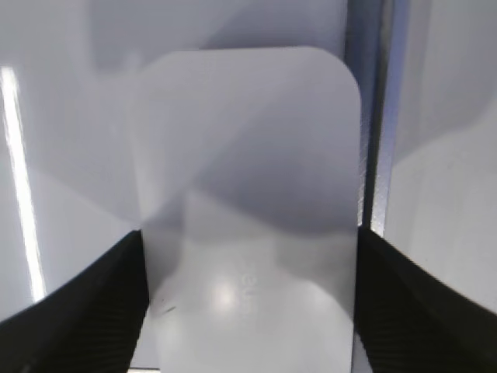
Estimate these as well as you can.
### Move the end effector until it points at the eraser seen at (249, 155) — how far in each direction, sideways and vertical?
A: 1 millimeter to the right, then 35 millimeters down B: 1 millimeter to the right, then 35 millimeters up
B

